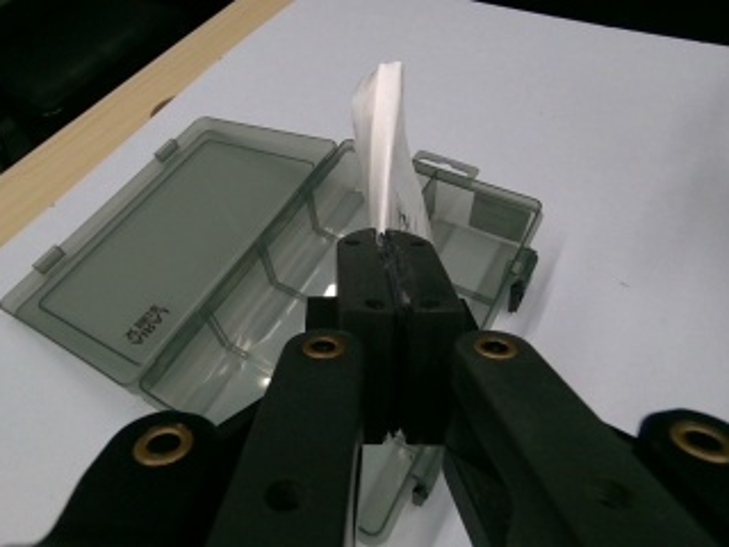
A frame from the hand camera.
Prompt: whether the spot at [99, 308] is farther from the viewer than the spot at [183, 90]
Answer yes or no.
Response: No

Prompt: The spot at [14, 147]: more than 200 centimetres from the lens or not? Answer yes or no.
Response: No

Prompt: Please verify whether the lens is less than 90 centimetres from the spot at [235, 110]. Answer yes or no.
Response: Yes

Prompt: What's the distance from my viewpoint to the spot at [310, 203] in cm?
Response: Approx. 31 centimetres

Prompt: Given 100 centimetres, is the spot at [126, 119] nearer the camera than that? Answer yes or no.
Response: Yes

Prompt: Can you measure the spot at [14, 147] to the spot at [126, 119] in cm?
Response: Approx. 89 centimetres

